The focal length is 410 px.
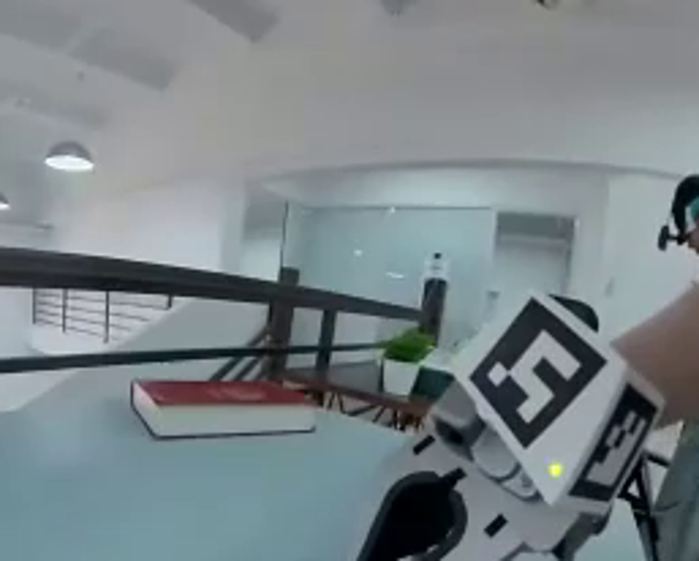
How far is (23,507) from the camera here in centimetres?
23.5

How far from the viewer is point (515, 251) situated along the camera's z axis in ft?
17.29

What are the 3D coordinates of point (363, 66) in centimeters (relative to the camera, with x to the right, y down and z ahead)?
(20.1, -197.4, 390.3)

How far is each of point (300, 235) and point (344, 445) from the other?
5.66m

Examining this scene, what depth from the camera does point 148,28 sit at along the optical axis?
3.95 meters

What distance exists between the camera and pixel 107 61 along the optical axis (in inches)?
165.59

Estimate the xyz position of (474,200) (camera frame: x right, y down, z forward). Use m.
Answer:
(1.473, -0.958, 5.147)

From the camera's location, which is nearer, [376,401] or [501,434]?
[501,434]

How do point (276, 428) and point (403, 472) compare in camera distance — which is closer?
point (403, 472)

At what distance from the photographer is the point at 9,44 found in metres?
3.33

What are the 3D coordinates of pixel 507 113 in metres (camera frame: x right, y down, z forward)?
(1.241, -1.304, 3.324)

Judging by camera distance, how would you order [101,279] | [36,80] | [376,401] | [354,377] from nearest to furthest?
[101,279], [376,401], [354,377], [36,80]

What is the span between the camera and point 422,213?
560.2 cm

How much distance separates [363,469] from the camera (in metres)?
0.50

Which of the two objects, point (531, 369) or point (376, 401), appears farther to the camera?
point (376, 401)

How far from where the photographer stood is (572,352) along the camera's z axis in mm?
169

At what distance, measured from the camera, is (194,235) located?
187.71 inches

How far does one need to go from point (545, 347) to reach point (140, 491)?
361mm

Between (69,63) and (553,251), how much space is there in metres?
5.96

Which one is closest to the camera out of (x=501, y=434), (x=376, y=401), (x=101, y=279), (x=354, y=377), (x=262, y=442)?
(x=501, y=434)

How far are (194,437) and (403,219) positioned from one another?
17.608 ft

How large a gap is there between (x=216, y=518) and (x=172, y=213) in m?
5.14

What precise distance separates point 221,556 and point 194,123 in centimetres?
527.1
